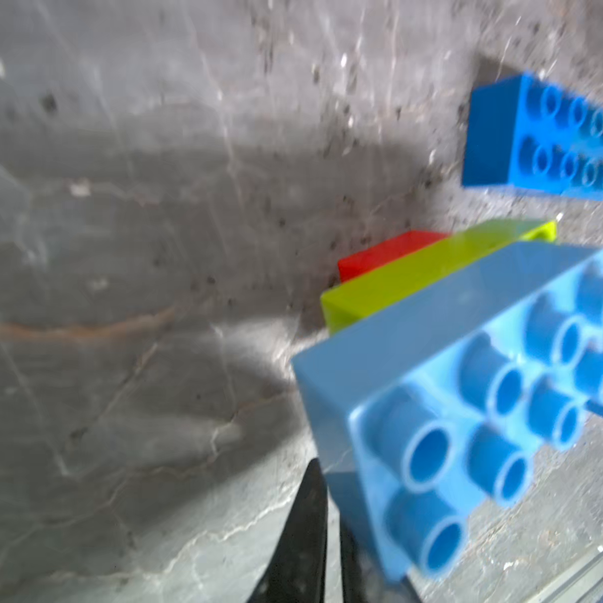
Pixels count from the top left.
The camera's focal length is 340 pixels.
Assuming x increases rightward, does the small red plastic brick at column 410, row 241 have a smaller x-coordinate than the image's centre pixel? No
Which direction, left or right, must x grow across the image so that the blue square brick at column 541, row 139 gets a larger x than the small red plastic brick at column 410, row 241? Right
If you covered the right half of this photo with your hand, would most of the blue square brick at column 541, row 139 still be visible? No
